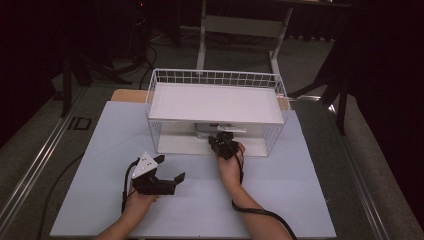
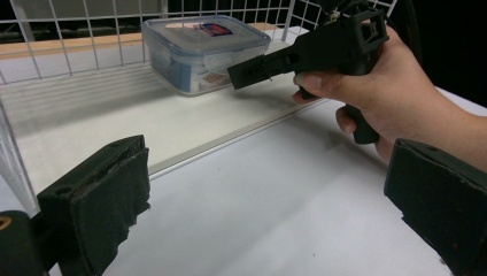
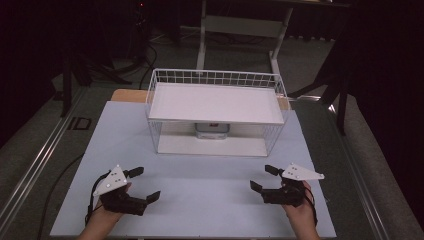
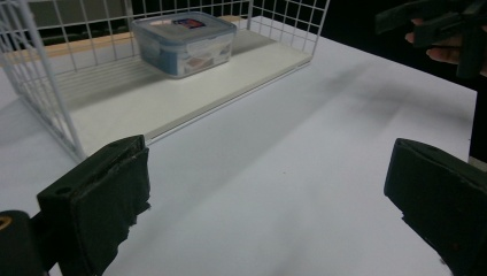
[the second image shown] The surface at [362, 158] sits 25.3 cm from the camera.
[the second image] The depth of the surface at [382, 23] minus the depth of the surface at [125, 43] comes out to -16.9 cm.
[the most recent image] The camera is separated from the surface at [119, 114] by 25.2 cm.
